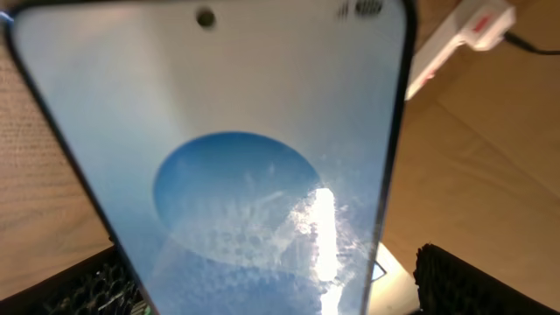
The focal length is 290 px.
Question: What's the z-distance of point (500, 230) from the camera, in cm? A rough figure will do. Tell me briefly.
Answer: Looking through the camera, point (500, 230) is about 71 centimeters away.

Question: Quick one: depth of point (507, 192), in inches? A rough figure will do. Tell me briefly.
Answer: The distance from the camera to point (507, 192) is 27 inches.

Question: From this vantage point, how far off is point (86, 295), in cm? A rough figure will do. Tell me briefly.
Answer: The distance between the lens and point (86, 295) is 7 centimeters.

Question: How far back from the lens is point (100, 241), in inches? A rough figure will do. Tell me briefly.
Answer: In this image, the depth of point (100, 241) is roughly 9 inches.

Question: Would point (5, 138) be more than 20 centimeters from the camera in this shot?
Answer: no

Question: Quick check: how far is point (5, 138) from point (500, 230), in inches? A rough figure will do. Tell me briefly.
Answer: The direct distance between point (5, 138) and point (500, 230) works out to 36 inches.

